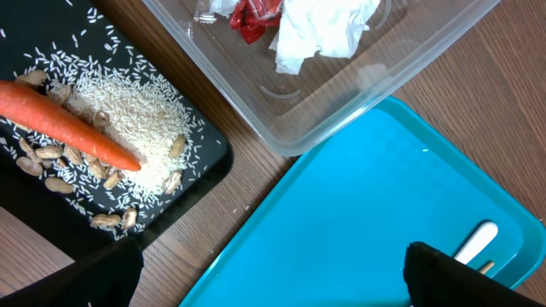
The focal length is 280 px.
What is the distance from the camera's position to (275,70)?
25.9 centimetres

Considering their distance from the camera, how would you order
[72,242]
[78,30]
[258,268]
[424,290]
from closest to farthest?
[424,290], [78,30], [72,242], [258,268]

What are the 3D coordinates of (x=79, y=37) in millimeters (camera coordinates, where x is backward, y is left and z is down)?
(-242, 171, -103)

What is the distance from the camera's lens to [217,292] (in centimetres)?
32.0

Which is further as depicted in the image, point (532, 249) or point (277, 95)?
point (532, 249)

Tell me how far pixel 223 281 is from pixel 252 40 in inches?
10.25

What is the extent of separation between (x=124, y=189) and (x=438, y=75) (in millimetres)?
333

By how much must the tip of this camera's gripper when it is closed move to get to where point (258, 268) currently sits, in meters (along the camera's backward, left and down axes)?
(-0.219, 0.017, 0.096)

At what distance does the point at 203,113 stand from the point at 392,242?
250 millimetres

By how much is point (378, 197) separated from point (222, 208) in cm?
16.8

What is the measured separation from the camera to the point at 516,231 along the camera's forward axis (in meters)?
0.317

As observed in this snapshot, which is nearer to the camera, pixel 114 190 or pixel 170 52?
pixel 170 52

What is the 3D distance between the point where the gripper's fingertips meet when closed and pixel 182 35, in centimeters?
13.6

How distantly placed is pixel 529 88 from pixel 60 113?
1.464 feet

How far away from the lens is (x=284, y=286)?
322 millimetres

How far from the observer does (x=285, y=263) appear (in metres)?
0.315

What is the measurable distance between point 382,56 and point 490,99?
0.405 ft

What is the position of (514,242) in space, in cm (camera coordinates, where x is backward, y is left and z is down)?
(-32.1, -28.2, 10.4)

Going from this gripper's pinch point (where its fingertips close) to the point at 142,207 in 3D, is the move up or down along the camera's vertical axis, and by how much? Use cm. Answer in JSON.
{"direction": "down", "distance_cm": 2.2}

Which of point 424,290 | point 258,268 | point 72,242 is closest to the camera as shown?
point 424,290

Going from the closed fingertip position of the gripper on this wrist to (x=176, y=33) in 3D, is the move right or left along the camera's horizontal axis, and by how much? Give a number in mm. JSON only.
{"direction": "left", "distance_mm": 57}

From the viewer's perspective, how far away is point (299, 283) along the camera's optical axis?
322mm

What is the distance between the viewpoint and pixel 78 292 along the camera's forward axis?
6.6 centimetres

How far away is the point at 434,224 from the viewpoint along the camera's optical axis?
0.311 meters

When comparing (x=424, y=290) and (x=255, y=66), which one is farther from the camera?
(x=255, y=66)

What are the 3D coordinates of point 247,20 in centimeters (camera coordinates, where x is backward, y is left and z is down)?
(-22.6, 2.2, -11.0)

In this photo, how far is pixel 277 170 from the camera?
28.8cm
